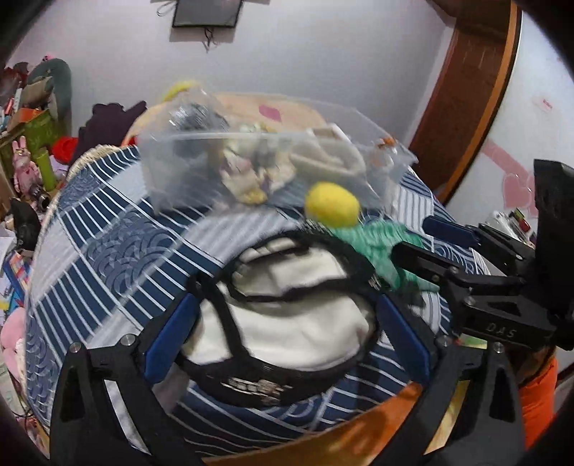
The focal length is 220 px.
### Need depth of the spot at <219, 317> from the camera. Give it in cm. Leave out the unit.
10.9

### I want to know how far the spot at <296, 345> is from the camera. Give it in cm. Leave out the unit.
10.8

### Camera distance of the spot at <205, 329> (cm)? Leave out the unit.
10.6

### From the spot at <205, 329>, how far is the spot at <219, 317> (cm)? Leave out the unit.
1.1

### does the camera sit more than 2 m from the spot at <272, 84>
No.

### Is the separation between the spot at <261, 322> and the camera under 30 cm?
Yes.

